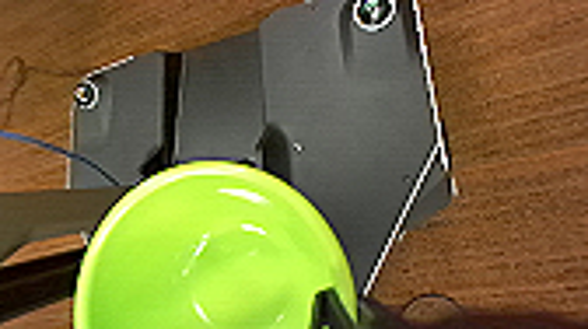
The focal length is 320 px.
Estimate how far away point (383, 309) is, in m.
0.119
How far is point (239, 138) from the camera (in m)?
0.514
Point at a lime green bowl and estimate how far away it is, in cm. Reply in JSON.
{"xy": [211, 253], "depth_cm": 16.9}
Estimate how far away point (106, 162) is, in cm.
57.3
